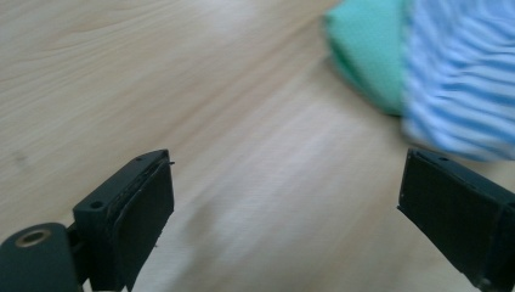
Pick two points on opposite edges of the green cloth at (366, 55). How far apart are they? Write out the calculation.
Physical span ≈ 4.0 cm
Opposite edges: (331, 54), (400, 57)
Span in pixels = √((400 - 331)² + (57 - 54)²) = 69 px
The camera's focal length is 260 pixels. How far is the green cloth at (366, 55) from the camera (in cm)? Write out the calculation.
Distance from the camera = focal length · physical span / span in pixels = 260 · 4.0 / 69 = 15.1 cm
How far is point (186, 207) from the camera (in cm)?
12.6
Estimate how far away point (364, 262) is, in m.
0.12
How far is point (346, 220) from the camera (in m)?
0.12
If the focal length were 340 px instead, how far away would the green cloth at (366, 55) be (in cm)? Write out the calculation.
Distance from the camera = focal length · physical span / span in pixels = 340 · 4.0 / 69 = 19.7 cm
